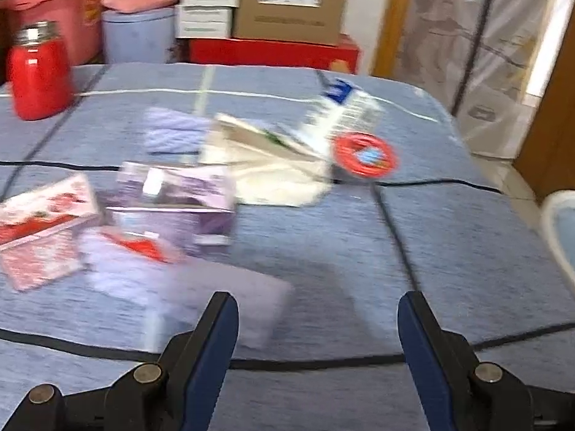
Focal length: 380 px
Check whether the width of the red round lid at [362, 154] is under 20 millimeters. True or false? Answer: false
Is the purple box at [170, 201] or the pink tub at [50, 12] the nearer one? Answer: It's the purple box.
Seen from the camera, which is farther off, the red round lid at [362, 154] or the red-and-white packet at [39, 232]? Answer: That's the red round lid.
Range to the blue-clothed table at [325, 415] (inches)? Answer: Roughly 6.1 inches.
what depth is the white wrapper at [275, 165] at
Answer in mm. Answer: 278 millimeters.
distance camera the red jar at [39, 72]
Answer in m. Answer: Roughly 0.308 meters from the viewpoint.
